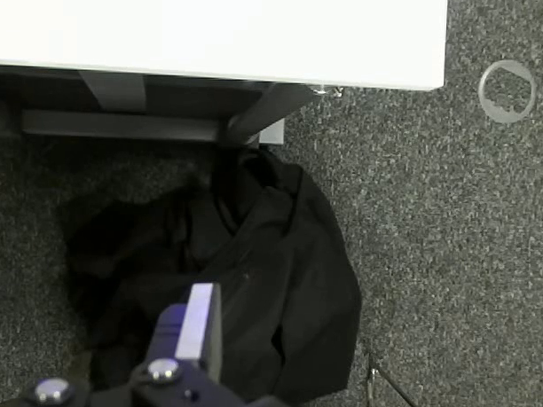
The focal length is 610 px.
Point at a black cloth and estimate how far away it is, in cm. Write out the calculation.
Position in the image: (242, 234)
Edges: (87, 320), (346, 259)
Size in the image = sqrt((346 - 87)^2 + (320 - 259)^2) = 266 px
True size: about 52.1 cm
Distance = focal length * true size / size in the image = 610 * 52.1 / 266 = 119.5 cm
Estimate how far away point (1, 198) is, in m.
1.181
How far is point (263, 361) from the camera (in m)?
1.074
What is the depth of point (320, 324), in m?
1.114
